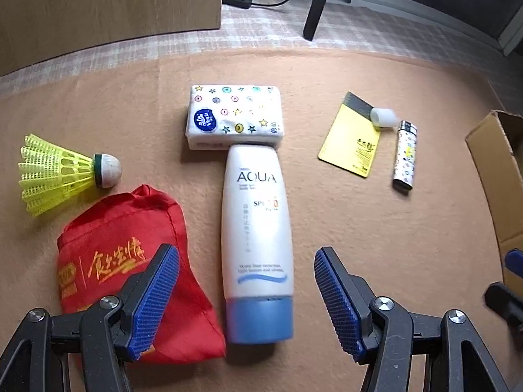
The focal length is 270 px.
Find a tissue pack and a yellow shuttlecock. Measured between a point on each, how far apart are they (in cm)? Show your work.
Tissue pack: at (235, 118), depth ≈ 24.5 cm
Yellow shuttlecock: at (62, 174), depth ≈ 18.7 cm
Offset across the image ≈ 15.4 cm
Depth offset = 24.5 - 18.7 = 5.8 cm
Distance = √(offset across the image² + depth offset²) = √(15.4² + 5.8²) = 16.5 cm
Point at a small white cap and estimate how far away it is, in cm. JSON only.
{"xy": [383, 116], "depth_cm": 27.5}
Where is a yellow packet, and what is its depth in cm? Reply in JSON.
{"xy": [352, 144], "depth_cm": 27.1}
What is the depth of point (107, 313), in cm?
6.6
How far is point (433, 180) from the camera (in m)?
0.262
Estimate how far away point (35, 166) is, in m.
0.170
